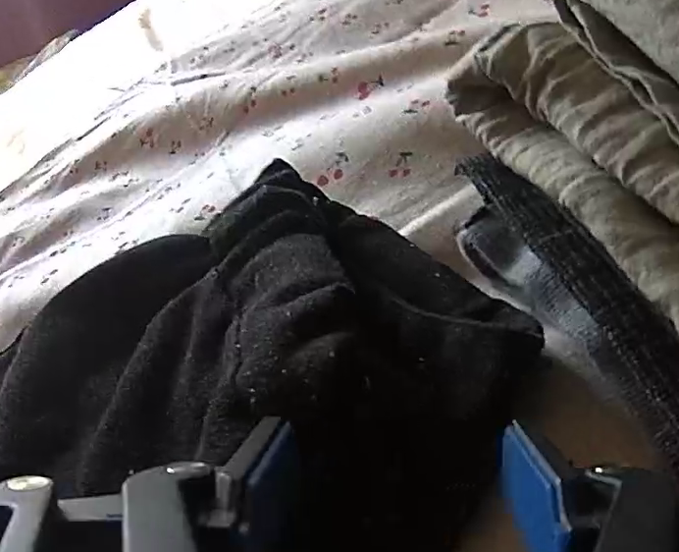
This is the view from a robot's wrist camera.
> Please identify which of the spot at pixel column 49, row 537 and the spot at pixel column 502, row 294 is nearest the camera.
the spot at pixel column 49, row 537
> From where this photo was taken, how far away is the spot at pixel column 502, row 348?
18.1 cm
> Guess how far the spot at pixel column 390, row 392 is from the lens.
17.4 cm
> How far does the spot at pixel column 108, row 90 lie from the point of view of this shot?
62.9 cm
> Give the 3D distance separating the spot at pixel column 209, row 300 and the spot at pixel column 108, row 90.
46.3 cm
> Is the spot at pixel column 118, row 447 at less than 10 cm from the camera?
no
